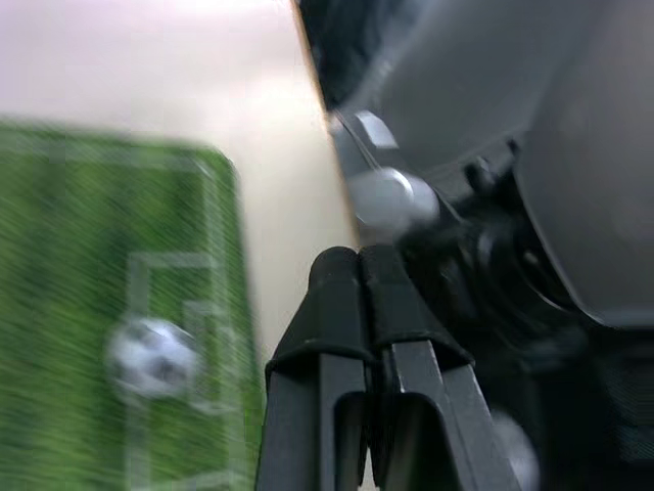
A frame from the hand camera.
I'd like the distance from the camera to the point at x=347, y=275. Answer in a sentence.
Its depth is about 7.9 centimetres.
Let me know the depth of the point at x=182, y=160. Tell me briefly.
18.1 centimetres.
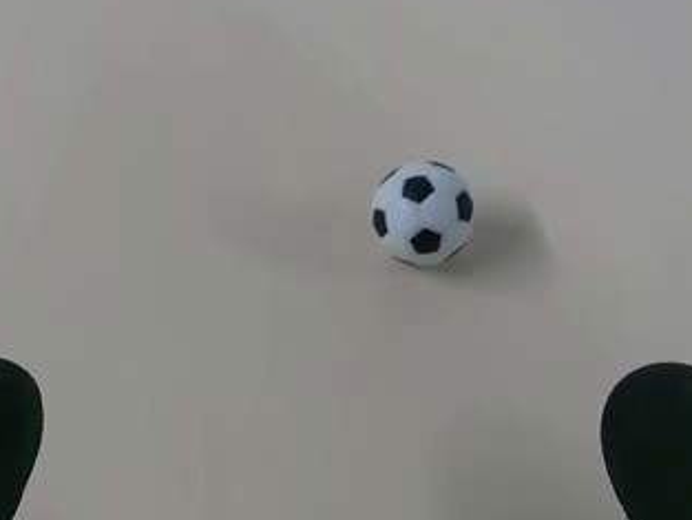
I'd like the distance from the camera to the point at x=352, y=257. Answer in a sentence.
Its depth is about 20.6 centimetres.
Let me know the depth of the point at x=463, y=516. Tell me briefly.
15.7 centimetres.
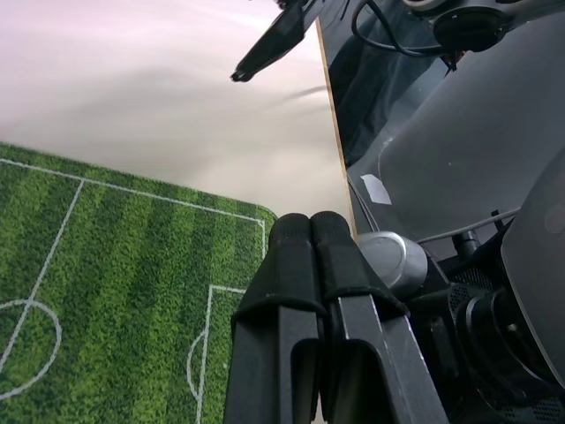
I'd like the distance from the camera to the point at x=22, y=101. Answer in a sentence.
Its depth is about 20.5 centimetres.
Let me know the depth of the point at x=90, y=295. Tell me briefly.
15.4 centimetres.
